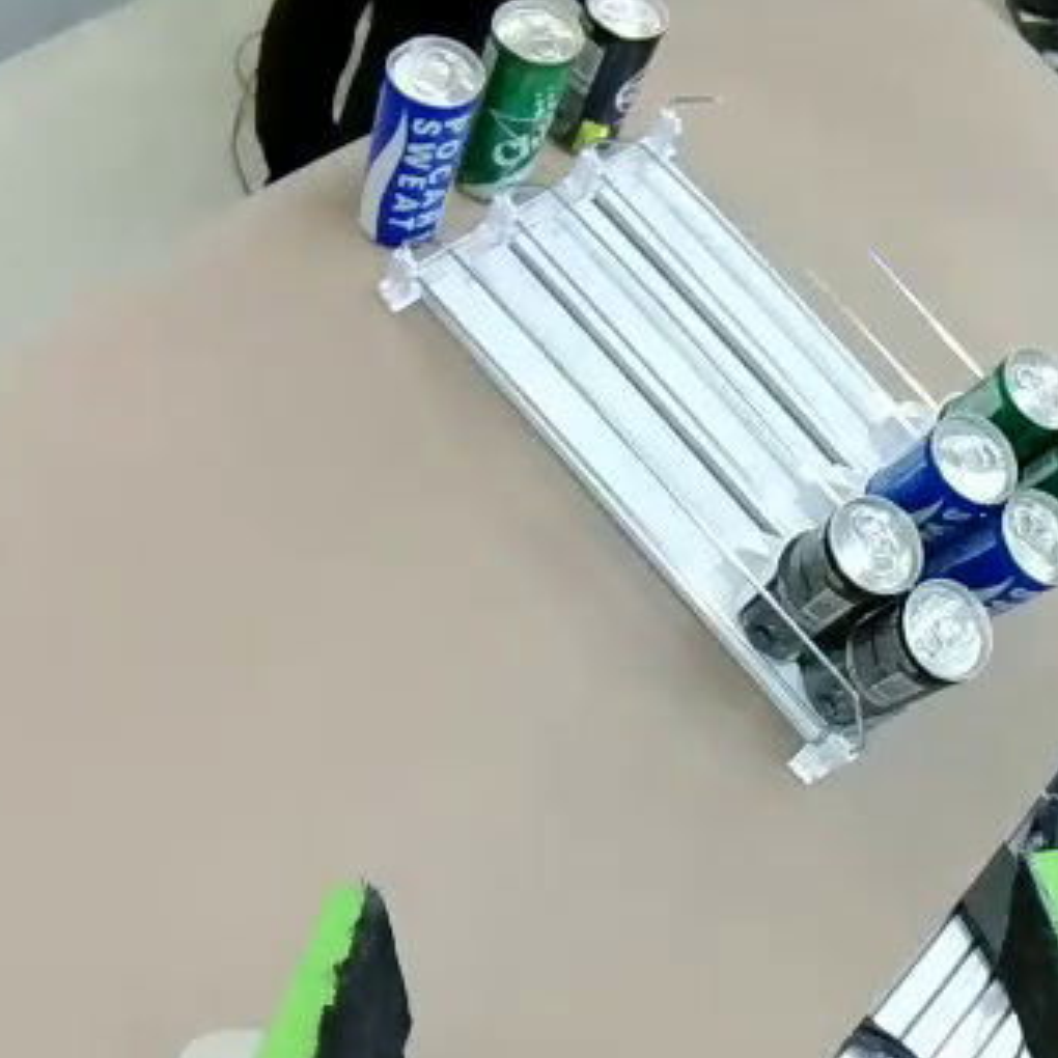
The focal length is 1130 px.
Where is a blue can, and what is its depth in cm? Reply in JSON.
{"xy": [953, 474], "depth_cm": 54.8}
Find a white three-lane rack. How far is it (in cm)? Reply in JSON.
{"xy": [698, 396], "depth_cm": 67.8}
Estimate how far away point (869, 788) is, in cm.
63.6
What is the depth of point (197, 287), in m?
0.61
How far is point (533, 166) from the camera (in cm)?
68.0
